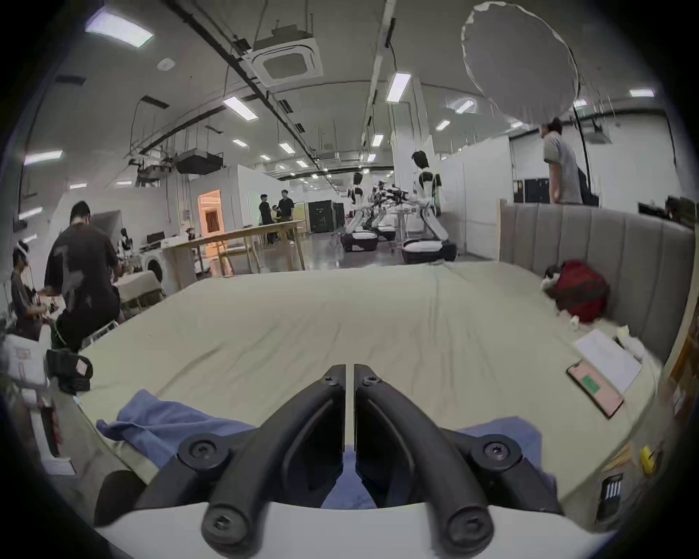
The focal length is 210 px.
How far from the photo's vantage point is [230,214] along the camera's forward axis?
20.100 feet

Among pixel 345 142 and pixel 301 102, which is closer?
pixel 301 102

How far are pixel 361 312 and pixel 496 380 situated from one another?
0.416m

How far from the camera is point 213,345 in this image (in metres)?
0.472

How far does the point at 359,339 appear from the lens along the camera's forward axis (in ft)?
1.591

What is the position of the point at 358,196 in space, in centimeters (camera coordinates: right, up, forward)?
(15.8, 151.3, 354.7)

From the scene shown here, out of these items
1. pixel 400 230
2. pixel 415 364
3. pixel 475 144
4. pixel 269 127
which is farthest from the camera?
pixel 269 127

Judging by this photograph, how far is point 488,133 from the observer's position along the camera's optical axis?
18.328ft

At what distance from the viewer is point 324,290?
834 millimetres

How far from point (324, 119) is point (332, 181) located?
2.569 m

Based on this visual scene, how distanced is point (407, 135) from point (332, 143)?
3.821 metres

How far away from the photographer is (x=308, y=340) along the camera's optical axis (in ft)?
1.623

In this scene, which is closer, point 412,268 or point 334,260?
point 412,268

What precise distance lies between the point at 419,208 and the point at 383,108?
5.611 meters

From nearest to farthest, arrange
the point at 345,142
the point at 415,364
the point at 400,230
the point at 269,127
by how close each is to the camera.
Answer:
the point at 415,364 < the point at 400,230 < the point at 269,127 < the point at 345,142

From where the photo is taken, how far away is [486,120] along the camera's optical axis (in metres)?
4.902

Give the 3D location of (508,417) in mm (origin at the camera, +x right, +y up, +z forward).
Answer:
(245, -214, 208)

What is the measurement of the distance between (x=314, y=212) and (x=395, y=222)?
13.721 feet

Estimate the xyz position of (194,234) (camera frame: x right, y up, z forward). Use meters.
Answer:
(-2.938, 0.863, 3.128)

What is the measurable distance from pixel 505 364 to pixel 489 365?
0.124 feet

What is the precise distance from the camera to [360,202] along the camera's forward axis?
3.594m

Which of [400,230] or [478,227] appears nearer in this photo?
[478,227]

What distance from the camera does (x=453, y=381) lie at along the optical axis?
0.314 m
